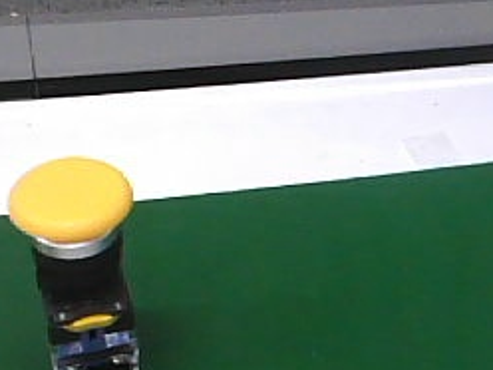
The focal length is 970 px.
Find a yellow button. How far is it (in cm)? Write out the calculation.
Pixel: (68, 201)
Endpoints: (8, 200), (132, 200)
Span in the image = 132 - 8 = 124 px
Actual span ≈ 3.7 cm
Depth = focal length × actual span / span in the image = 970 × 3.7 / 124 = 28.9 cm
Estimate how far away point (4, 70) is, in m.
0.59
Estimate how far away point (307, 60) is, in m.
0.63
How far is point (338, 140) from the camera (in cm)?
57.7
